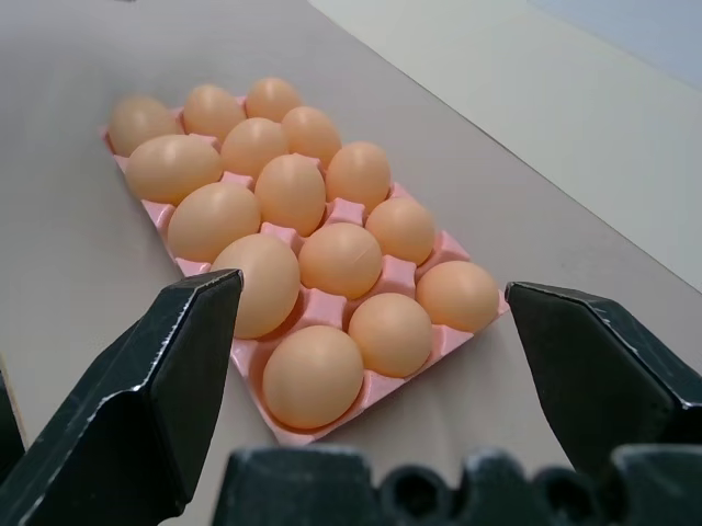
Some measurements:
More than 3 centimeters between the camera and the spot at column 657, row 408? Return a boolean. True
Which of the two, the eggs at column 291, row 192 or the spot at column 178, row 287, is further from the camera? The eggs at column 291, row 192
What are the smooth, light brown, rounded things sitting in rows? eggs
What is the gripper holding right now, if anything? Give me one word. nothing
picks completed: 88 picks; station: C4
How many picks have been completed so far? 88 picks
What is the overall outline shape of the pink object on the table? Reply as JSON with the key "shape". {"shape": "rectangle"}
